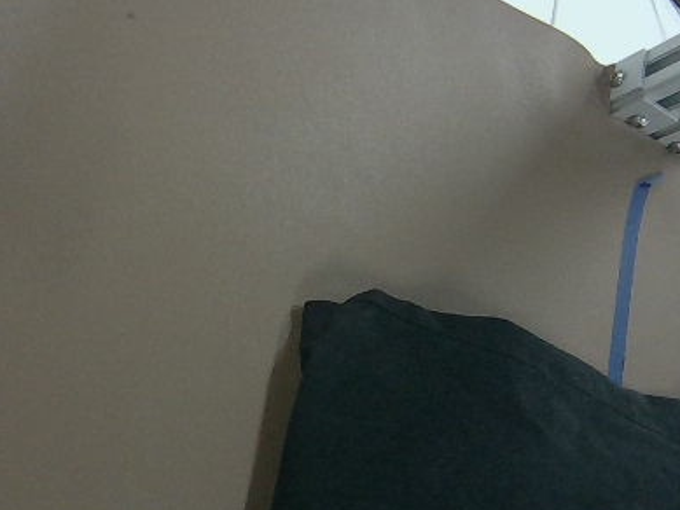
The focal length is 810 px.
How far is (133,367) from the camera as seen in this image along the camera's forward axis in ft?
0.949

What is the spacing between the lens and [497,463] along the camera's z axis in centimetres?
35.5

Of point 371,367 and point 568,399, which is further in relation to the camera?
point 568,399

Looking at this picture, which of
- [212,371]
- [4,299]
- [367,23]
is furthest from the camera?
[367,23]

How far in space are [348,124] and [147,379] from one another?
0.145 metres

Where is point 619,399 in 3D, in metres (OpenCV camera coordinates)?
(0.134, 0.069, 0.399)

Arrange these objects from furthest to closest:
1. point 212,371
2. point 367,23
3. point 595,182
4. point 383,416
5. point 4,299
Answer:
point 595,182, point 367,23, point 383,416, point 212,371, point 4,299

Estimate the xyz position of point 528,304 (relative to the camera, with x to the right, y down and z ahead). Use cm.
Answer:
(8.9, 2.4, 39.2)

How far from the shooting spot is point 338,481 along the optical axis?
31.1 centimetres

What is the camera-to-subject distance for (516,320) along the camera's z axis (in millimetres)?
386

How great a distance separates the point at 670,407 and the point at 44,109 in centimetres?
32.8

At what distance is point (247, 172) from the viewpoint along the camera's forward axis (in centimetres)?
33.1

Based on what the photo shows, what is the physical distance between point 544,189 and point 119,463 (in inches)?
9.72

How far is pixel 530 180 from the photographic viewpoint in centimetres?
41.0

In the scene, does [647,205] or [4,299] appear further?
[647,205]

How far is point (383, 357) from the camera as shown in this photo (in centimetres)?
33.5

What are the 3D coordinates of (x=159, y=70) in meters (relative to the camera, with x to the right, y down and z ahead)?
(-0.072, -0.074, 0.321)

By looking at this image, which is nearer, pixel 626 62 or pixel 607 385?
pixel 607 385

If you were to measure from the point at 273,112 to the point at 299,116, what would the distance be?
0.041 feet

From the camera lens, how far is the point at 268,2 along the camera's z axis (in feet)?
1.164

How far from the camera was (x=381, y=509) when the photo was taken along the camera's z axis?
0.320 meters

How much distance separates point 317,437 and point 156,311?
77mm

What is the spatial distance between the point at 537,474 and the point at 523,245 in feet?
0.349
